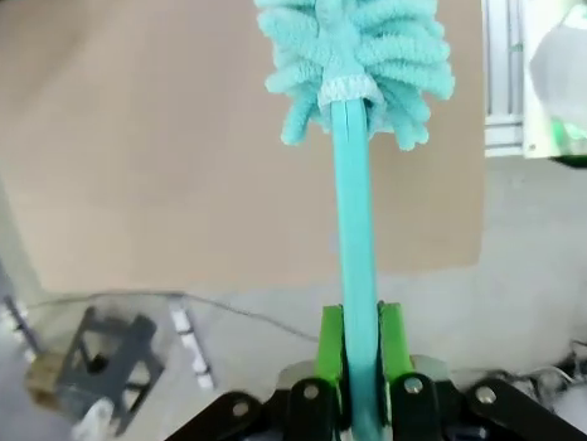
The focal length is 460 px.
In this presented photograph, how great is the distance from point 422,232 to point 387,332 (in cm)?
38.8

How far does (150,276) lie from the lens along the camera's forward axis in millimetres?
561

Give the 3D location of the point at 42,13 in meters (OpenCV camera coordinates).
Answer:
(-0.288, -0.227, 0.424)

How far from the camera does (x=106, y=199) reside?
20.44 inches

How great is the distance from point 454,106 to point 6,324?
2.253m

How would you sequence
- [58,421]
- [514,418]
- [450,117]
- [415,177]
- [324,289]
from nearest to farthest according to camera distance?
[514,418] < [450,117] < [415,177] < [324,289] < [58,421]

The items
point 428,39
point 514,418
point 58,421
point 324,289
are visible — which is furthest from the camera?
point 58,421

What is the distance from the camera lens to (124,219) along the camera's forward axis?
52.9 centimetres

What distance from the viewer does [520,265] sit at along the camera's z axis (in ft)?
4.759

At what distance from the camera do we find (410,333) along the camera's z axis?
1630 millimetres

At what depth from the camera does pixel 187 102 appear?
458 millimetres

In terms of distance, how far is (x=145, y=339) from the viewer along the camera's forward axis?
5.779 feet

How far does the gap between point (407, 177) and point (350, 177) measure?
0.368 metres

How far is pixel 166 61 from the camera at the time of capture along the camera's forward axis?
439mm

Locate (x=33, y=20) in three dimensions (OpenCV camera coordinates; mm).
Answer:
(-302, -221, 429)

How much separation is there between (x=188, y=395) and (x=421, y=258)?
173.3 centimetres

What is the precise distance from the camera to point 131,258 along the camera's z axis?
0.553 m

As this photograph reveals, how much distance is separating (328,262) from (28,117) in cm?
40.4

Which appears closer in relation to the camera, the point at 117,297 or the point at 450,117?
the point at 450,117

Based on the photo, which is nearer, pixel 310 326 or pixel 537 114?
pixel 537 114

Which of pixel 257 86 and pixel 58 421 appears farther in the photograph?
pixel 58 421

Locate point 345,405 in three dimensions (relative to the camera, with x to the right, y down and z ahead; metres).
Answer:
(0.014, 0.053, 0.124)
